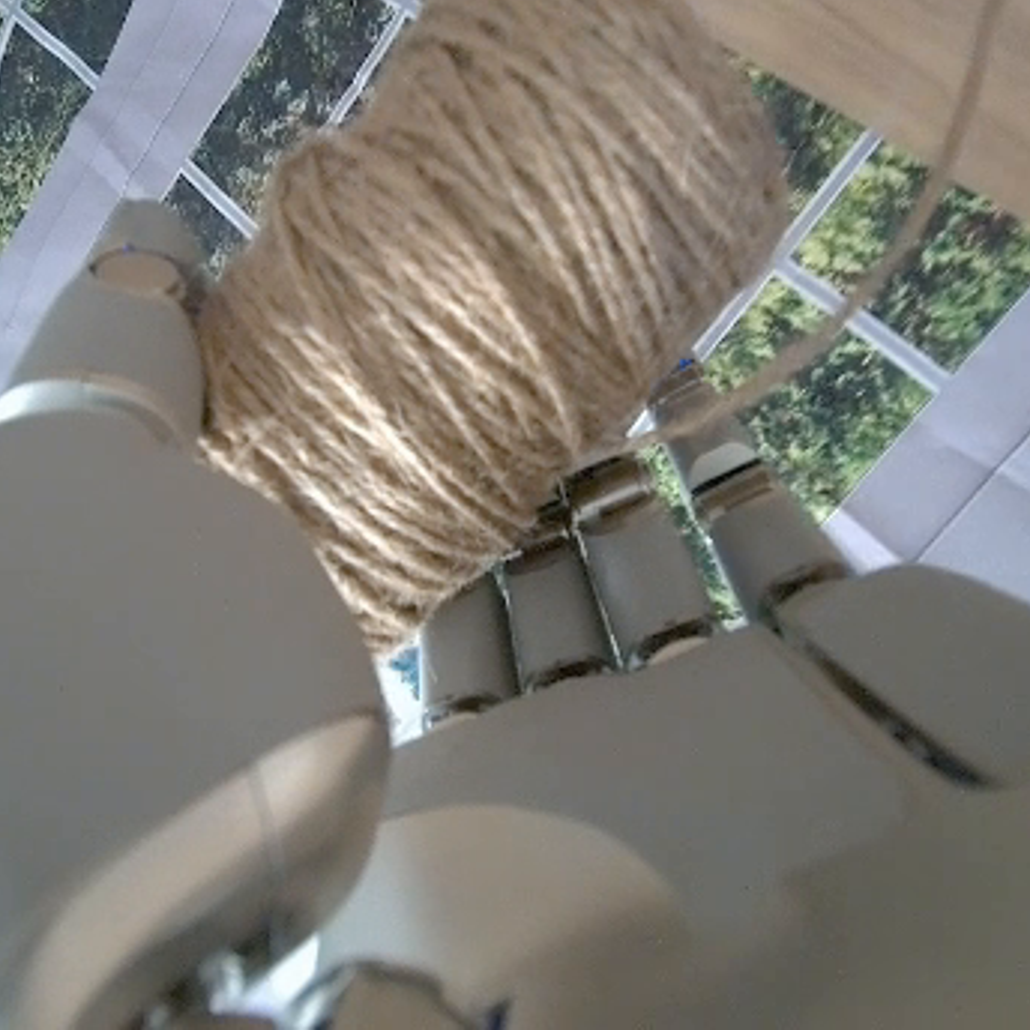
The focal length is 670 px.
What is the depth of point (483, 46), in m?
0.085
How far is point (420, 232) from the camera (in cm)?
8.6
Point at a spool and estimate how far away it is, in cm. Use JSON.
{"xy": [480, 264], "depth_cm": 8.6}
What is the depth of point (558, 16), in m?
0.083
